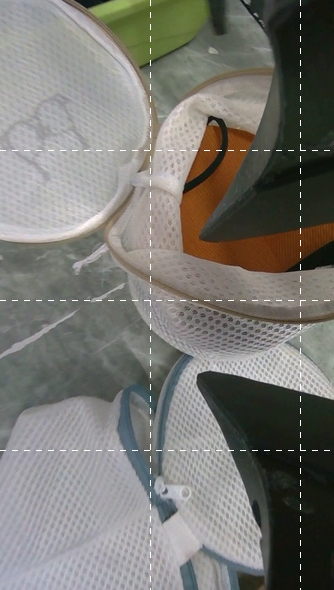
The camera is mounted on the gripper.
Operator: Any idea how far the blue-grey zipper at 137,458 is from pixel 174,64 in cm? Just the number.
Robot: 35.7
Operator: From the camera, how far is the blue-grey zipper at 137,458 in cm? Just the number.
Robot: 16.2
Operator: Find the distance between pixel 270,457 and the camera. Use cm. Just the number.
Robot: 7.2
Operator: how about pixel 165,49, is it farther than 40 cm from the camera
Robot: No
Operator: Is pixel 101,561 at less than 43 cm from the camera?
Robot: Yes
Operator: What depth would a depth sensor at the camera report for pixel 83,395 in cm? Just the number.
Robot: 22.5
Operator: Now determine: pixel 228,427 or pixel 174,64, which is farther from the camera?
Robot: pixel 174,64
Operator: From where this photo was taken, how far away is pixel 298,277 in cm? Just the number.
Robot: 16.0
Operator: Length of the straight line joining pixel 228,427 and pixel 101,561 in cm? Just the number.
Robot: 14.8
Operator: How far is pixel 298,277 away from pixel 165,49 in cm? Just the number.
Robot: 27.2
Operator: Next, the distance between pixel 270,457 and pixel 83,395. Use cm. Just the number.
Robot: 18.1
